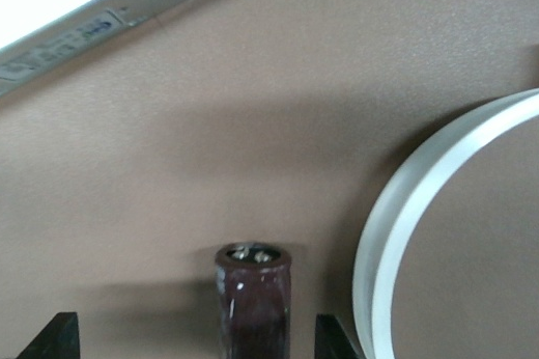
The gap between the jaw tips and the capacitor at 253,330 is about 3 centimeters.
